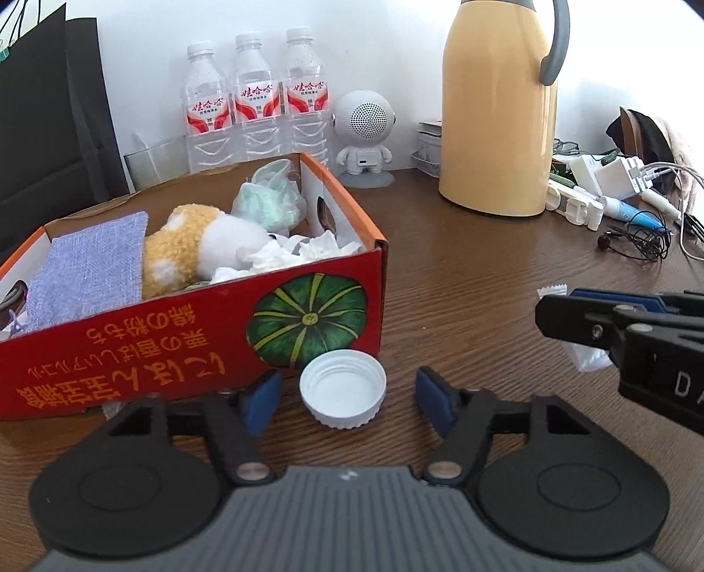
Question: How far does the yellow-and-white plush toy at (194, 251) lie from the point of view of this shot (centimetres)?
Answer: About 21.4 centimetres.

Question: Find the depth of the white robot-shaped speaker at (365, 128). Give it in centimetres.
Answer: About 38.3 centimetres.

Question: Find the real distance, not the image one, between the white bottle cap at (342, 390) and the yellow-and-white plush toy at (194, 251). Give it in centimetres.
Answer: About 14.6 centimetres.

